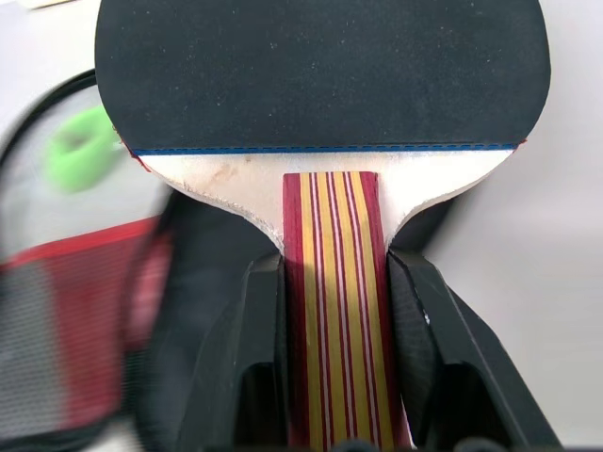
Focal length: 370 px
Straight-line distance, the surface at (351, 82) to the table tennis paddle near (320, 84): 0.009 meters.
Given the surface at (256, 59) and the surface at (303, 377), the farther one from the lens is the surface at (256, 59).
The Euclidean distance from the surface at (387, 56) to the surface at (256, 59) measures 0.040 meters.
